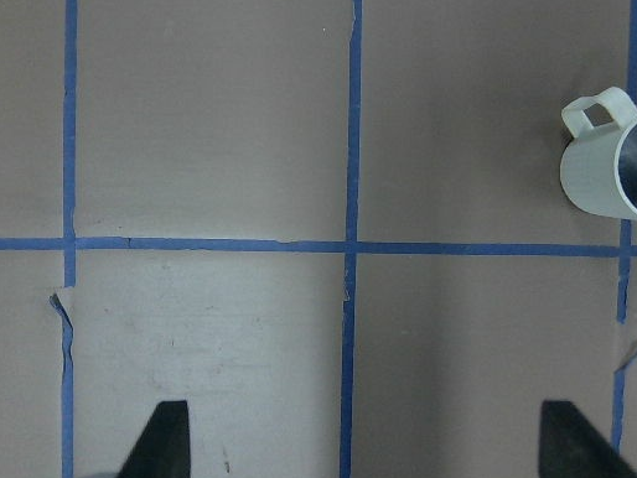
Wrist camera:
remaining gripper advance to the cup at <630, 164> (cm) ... 35.1
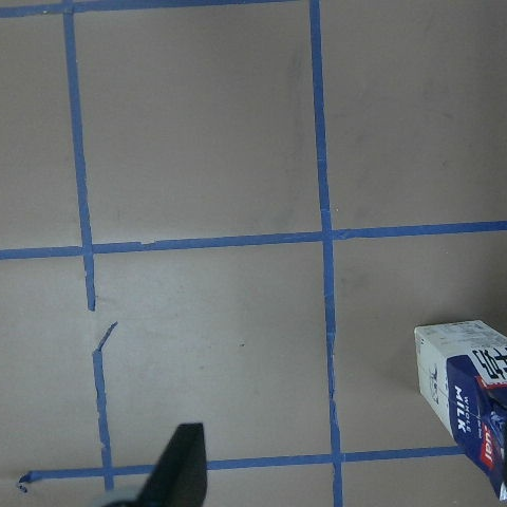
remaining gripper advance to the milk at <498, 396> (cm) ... 18.5
